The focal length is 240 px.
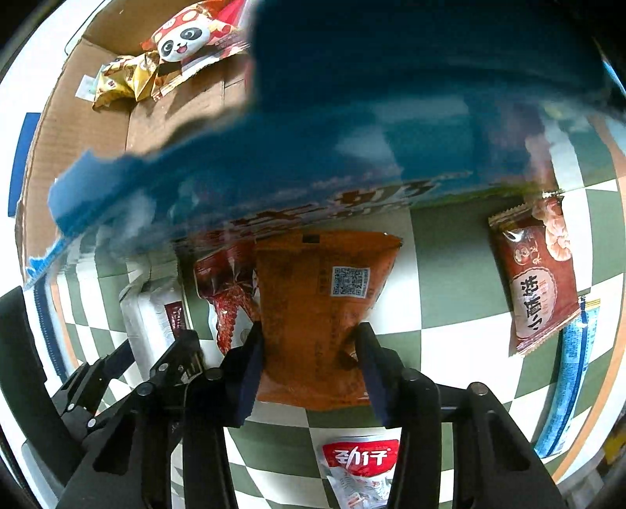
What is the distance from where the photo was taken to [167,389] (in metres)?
0.076

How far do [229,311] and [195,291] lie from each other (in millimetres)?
35

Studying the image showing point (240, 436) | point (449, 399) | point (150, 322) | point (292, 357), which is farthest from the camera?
point (240, 436)

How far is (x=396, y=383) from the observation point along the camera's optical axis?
0.073 m

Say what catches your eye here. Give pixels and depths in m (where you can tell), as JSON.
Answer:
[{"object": "blue stick packet", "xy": [567, 376]}, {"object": "red-and-white sachet", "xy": [360, 466], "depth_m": 0.141}, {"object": "orange snack packet", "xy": [317, 309], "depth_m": 0.106}, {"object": "dark red packet", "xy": [540, 282]}, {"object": "gold packet", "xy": [117, 82]}, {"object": "panda packet", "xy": [184, 39]}]

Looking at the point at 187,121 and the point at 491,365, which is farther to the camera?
the point at 187,121

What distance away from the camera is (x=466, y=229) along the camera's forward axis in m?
0.111

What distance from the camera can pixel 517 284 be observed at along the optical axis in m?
0.102

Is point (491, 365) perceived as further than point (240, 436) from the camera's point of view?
No

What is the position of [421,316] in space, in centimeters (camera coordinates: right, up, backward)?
(6.1, -2.8, -12.3)

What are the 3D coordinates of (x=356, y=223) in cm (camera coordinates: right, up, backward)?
(2.4, 2.2, -12.5)

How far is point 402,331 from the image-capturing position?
4.95 inches

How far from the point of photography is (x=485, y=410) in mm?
52

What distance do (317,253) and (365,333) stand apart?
0.043 meters

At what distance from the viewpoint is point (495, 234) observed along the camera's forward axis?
107mm

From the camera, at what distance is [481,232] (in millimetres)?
109

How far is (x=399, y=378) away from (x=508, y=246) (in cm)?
9.8

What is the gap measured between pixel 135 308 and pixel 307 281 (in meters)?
0.122
